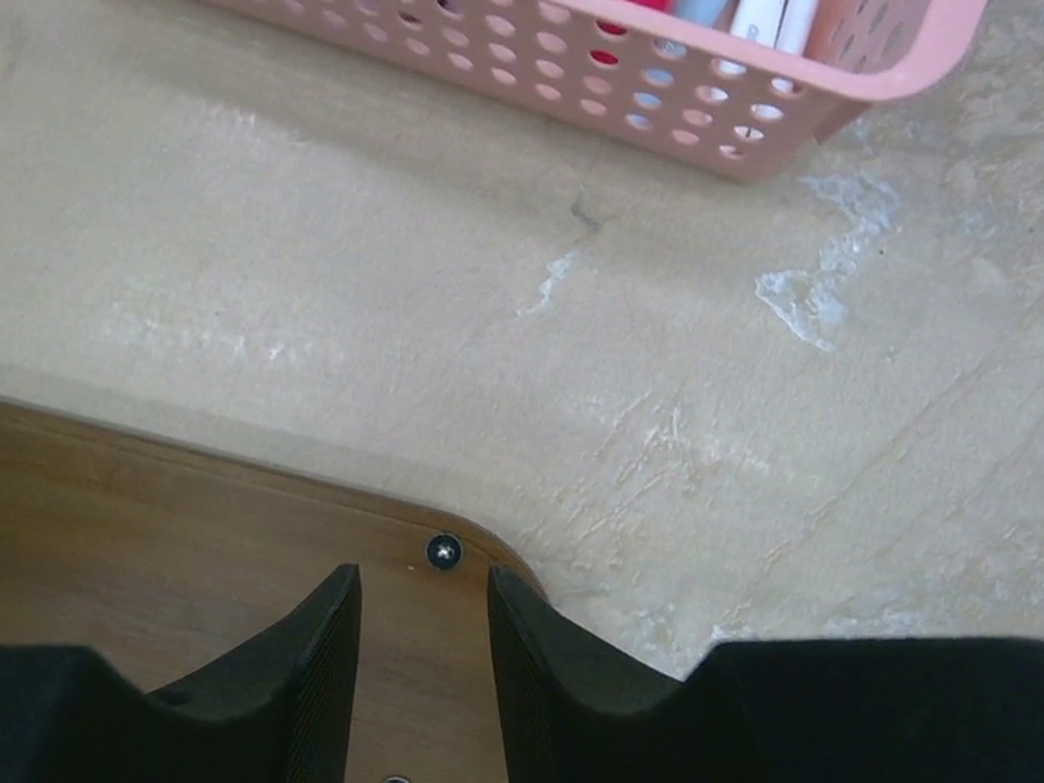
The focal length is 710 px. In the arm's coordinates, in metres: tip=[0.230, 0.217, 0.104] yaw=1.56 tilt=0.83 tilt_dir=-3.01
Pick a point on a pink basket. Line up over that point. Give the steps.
Pink basket: pixel (612, 66)
Where the gripper would land: (458, 537)
Error right in the image: about 0.046 m
Error up in the image: about 0.128 m
Image right, in the arm's axes = (cos(yaw), sin(yaw)) = (cos(1.56), sin(1.56)) = (0.011, 1.000)
Image up, in the arm's axes = (-sin(yaw), cos(yaw)) = (-1.000, 0.011)
Move = error right * image right + error up * image up = 0.046 * (0.011, 1.000) + 0.128 * (-1.000, 0.011) = (-0.127, 0.047) m
Goal = tip + move = (0.230, 0.217) + (-0.127, 0.047) = (0.103, 0.264) m
Length of the move = sqrt((-0.127)^2 + 0.047^2) = 0.135 m
Lined up already (within 0.02 m)? 0.135 >= 0.02, so no
